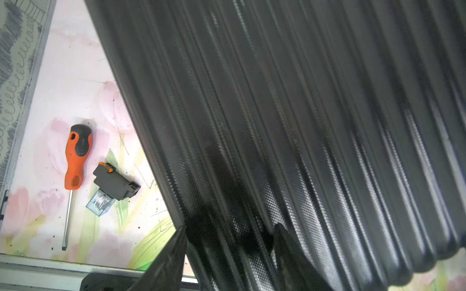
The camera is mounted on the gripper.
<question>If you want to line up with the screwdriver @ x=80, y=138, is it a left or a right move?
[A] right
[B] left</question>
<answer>[B]</answer>
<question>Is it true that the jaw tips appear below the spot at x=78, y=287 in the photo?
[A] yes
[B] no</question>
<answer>[B]</answer>
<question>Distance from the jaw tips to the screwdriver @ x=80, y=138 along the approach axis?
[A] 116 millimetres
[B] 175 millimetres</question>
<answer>[B]</answer>
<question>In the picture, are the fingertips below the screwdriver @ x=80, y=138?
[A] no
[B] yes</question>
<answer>[B]</answer>
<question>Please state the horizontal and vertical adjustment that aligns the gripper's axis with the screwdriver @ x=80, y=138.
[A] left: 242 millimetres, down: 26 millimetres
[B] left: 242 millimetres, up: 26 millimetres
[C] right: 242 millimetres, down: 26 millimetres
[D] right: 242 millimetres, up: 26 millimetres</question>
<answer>[A]</answer>
